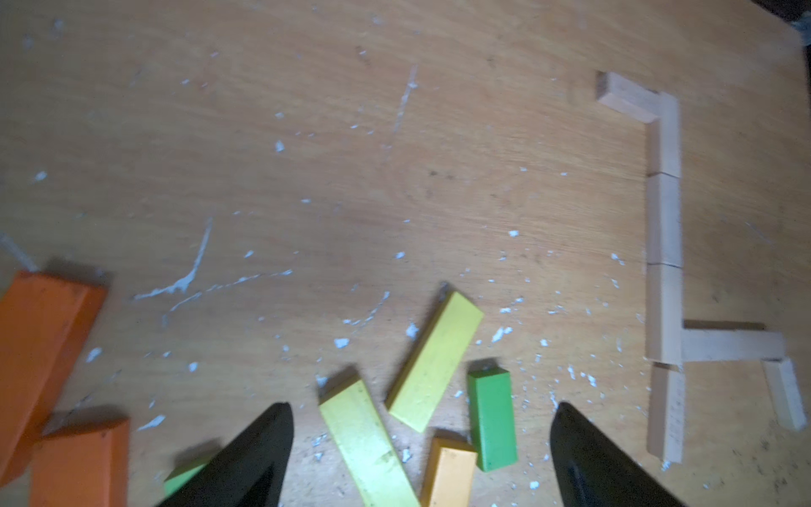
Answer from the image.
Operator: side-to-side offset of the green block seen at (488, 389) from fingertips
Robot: Maybe 5.4 centimetres right.
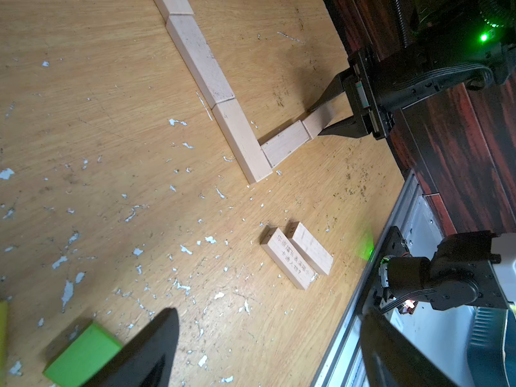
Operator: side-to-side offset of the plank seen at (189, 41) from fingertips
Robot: Maybe 7.7 centimetres left.
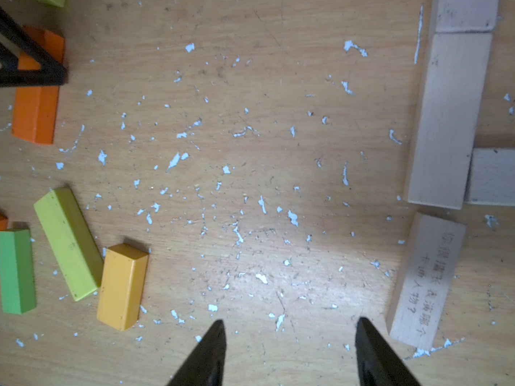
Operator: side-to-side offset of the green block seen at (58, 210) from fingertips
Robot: Maybe 19.4 centimetres left.
